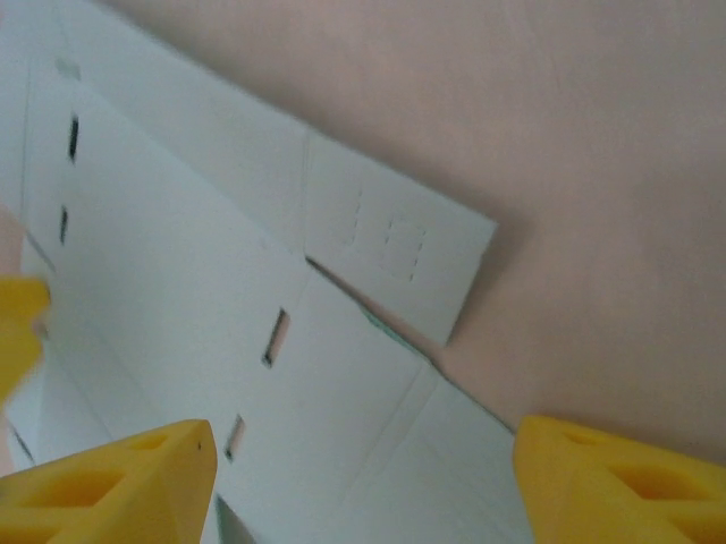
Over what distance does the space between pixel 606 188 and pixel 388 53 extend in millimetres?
58

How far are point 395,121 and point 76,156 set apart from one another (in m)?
0.168

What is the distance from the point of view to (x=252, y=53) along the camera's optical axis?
13.1 cm

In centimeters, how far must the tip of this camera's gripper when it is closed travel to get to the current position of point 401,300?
3.4

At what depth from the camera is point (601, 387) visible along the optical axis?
85mm

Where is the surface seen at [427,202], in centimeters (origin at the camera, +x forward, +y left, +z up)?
(10.2, -1.6, 1.6)

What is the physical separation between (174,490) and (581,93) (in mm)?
102

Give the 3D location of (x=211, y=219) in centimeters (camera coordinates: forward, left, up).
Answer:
(14.8, 4.8, 1.8)

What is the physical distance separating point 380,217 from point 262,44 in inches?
2.55

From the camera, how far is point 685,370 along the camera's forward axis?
0.253ft

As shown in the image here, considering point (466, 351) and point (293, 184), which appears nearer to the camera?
point (466, 351)

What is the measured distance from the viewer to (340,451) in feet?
0.411

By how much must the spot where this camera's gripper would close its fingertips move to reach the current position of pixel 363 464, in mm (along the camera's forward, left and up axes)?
(28, 0, -17)

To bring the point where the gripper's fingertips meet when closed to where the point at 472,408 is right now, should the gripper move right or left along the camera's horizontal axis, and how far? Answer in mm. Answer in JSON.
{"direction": "right", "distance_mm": 25}

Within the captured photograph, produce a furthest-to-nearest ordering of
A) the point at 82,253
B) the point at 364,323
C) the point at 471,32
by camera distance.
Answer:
the point at 82,253
the point at 364,323
the point at 471,32

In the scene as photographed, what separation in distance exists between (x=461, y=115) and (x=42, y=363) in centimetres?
27.5

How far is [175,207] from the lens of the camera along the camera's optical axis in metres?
0.159

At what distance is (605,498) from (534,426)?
2.3 cm

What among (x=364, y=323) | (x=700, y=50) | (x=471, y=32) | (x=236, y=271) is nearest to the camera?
(x=700, y=50)

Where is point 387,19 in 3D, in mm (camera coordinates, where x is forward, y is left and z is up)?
(104, -7, 60)

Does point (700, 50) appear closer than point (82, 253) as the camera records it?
Yes

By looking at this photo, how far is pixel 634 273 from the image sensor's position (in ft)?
0.263

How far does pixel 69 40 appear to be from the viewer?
190 millimetres

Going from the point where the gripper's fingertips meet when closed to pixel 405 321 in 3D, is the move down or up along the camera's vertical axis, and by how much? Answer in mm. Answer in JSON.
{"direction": "up", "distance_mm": 23}

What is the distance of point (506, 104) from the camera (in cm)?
9.0

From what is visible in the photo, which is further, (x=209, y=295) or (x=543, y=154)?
(x=209, y=295)

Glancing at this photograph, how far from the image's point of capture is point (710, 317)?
0.074 metres
